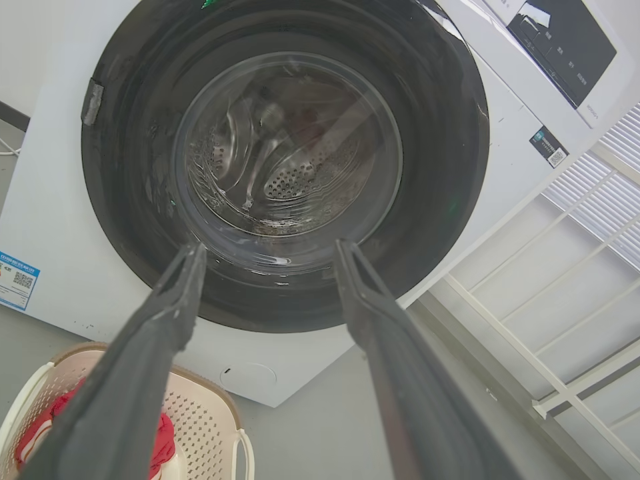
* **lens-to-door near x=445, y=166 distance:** 0.429 m.
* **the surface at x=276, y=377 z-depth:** 0.671 m.
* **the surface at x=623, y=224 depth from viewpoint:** 1.509 m.
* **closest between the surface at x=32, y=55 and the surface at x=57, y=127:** The surface at x=57, y=127.
